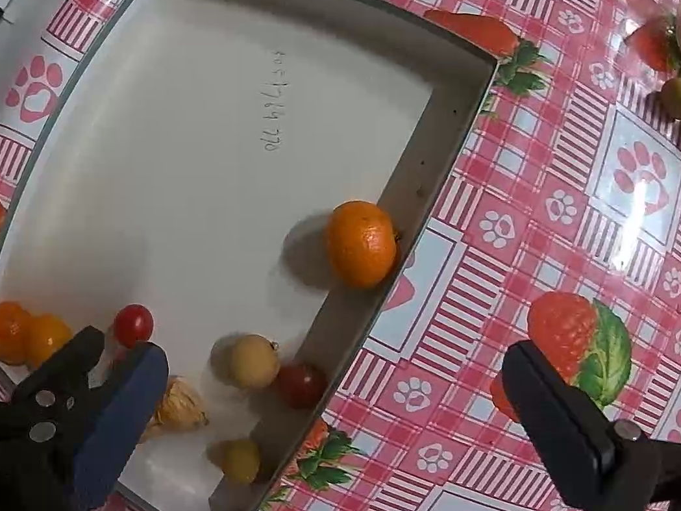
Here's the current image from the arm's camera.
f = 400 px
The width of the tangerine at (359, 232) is 29 mm.
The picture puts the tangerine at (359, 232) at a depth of 165 mm.
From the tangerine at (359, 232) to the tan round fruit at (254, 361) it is 76 mm.
